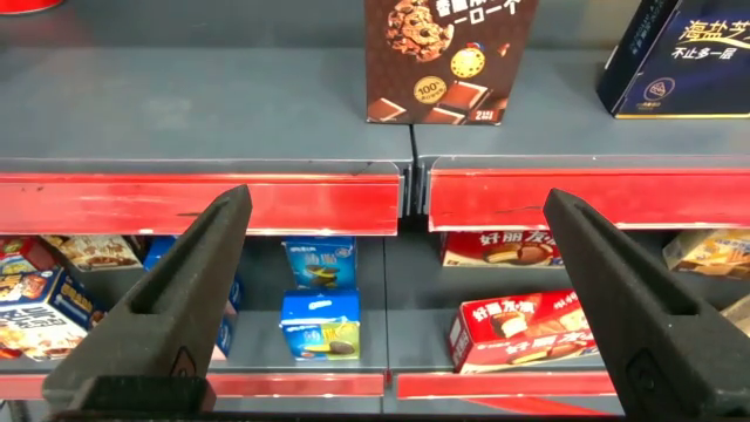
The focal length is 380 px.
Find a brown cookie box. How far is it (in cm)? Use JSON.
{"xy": [445, 59], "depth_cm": 22.0}
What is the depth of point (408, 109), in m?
0.248
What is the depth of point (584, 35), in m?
0.343
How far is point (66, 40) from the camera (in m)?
0.336
